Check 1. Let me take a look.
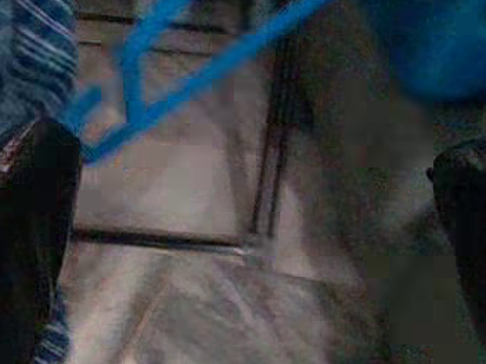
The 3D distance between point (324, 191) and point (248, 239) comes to 229 millimetres.
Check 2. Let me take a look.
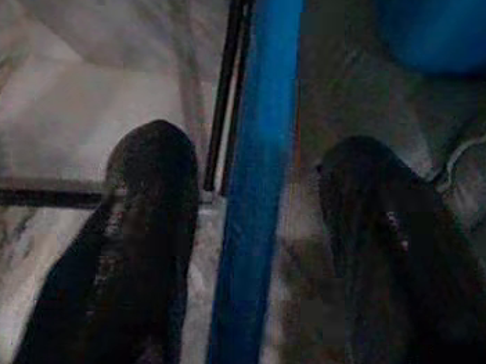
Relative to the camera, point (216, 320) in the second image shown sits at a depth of 76 millimetres.
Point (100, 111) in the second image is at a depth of 933 millimetres.
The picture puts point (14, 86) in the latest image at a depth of 935 millimetres.
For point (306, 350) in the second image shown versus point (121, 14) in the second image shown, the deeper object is point (121, 14) in the second image shown.
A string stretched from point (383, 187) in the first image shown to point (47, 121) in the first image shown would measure 646 millimetres.
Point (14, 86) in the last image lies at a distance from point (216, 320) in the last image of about 960 millimetres.
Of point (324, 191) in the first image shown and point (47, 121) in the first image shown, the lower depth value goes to point (47, 121) in the first image shown.
